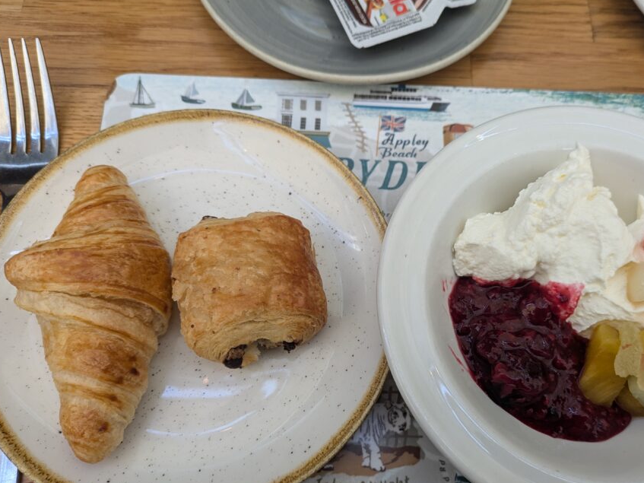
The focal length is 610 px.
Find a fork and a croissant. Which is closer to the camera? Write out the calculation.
Fork: pixel (18, 154), depth ≈ 29.1 cm
Croissant: pixel (98, 306), depth ≈ 24.2 cm
Comparison: 24.2 < 29.1
Answer: croissant
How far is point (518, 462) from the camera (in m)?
0.196
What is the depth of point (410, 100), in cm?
32.4
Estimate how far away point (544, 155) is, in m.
0.239
